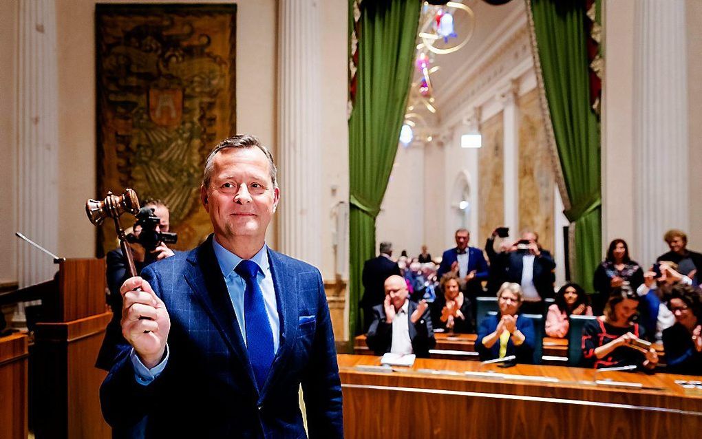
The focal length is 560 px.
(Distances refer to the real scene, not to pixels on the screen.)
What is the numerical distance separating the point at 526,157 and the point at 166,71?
752 cm

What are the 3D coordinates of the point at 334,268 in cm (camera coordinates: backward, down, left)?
(-705, 61, 21)

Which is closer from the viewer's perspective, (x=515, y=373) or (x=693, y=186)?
(x=515, y=373)

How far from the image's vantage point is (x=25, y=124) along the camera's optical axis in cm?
646

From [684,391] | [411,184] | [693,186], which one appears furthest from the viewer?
[411,184]

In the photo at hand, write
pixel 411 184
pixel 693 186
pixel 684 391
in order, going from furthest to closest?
pixel 411 184
pixel 693 186
pixel 684 391

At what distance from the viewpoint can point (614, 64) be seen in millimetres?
6984

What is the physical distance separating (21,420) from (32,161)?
4.21 m

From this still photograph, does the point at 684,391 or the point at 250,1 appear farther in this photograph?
the point at 250,1

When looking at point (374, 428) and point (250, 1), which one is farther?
point (250, 1)

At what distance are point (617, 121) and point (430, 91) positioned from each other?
21.4ft

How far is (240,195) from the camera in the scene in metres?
1.42

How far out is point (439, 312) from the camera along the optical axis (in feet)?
21.2

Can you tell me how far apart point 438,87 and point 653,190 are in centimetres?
1313

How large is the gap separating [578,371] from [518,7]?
9276 millimetres

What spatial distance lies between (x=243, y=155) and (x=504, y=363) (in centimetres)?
305

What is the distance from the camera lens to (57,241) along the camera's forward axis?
6812mm

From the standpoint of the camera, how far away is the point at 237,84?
7.04m

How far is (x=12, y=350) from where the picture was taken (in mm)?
3139

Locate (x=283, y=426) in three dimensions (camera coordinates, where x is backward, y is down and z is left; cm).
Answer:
(-142, 53, 17)

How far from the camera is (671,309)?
4.18 meters

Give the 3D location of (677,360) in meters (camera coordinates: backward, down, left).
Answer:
(-3.93, 0.99, -2.29)

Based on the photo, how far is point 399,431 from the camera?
3.50 m
